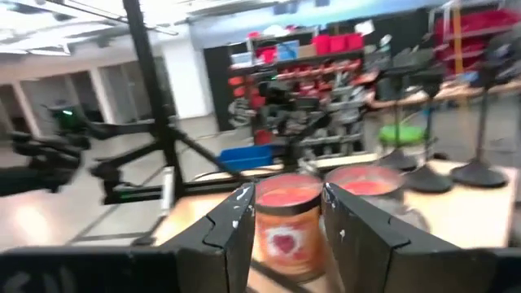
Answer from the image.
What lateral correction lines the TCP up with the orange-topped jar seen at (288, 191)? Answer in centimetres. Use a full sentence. Measured left/right from the fingertips, the orange-topped jar seen at (288, 191) sits 1.7 centimetres to the right.
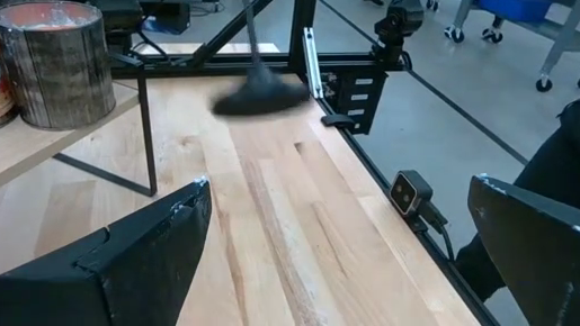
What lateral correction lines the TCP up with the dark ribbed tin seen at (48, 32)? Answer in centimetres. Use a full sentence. Measured left/right from the fingertips, the dark ribbed tin seen at (48, 32) sits 19.9 centimetres to the left.
